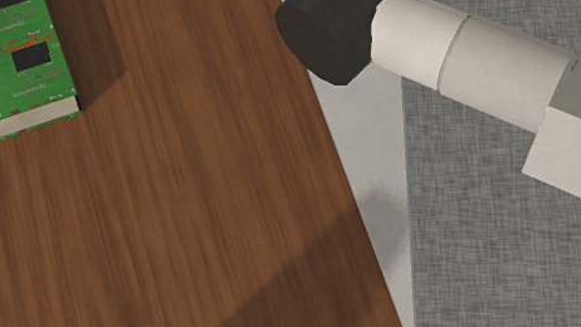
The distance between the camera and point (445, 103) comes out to 152.3 centimeters.
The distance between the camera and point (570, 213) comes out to 146.4 centimeters.
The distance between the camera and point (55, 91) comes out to 78.2 centimeters.
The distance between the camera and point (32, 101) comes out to 77.8 centimeters.
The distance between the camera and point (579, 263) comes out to 143.7 centimeters.
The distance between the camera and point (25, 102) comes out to 77.7 centimeters.
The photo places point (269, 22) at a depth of 84.5 centimeters.
